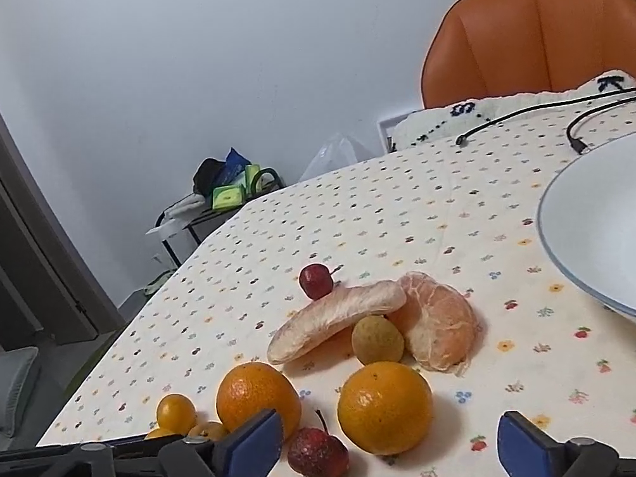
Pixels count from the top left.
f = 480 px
Question: Tell me how wide the peeled pomelo segment near (436,322) is. Tell me briefly.
Answer: Maybe 35mm.

Question: Looking at the fruit near (383,410), how wide is it? Tell me briefly.
Answer: That'd be about 37mm.

Question: Can you tell me which is farther away, the small orange near (176,413) or the fruit near (383,410)? Tell me briefly.
Answer: Looks like the small orange.

Question: Where along the depth axis is the peeled pomelo segment near (436,322), counting from the camera? Tell me briefly.
Answer: I'd say 224mm.

